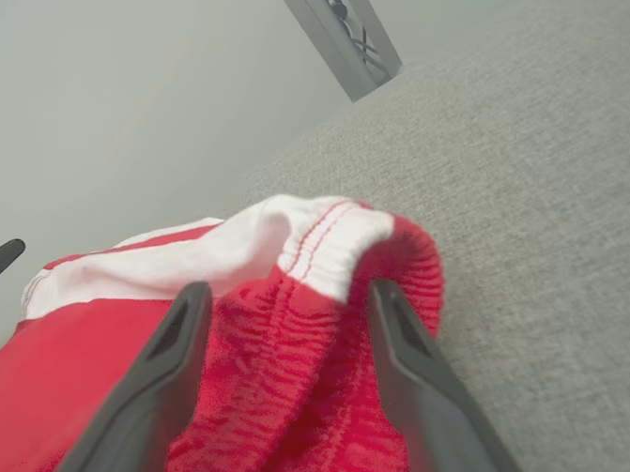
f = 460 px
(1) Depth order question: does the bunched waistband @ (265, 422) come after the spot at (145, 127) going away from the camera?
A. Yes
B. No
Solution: B
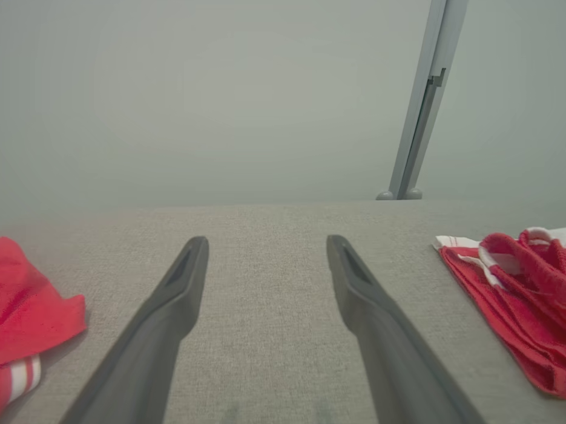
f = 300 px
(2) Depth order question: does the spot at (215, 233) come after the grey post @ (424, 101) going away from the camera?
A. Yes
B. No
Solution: B
